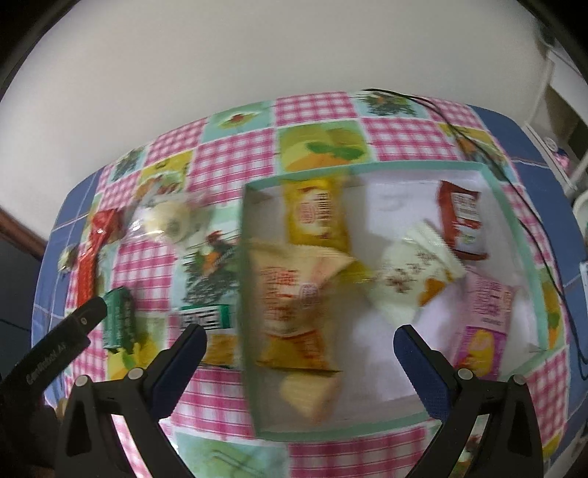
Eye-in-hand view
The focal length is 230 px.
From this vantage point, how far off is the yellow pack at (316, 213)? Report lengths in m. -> Estimated at 0.167 m.
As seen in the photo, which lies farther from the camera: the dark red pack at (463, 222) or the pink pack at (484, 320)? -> It's the dark red pack.
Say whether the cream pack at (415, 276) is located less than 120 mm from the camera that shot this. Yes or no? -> no
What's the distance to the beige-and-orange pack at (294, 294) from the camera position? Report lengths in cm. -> Its depth is about 13.3 cm.
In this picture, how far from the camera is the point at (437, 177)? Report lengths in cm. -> Roughly 20.9 cm.
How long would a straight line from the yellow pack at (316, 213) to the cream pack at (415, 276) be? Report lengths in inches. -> Just about 3.7 in.
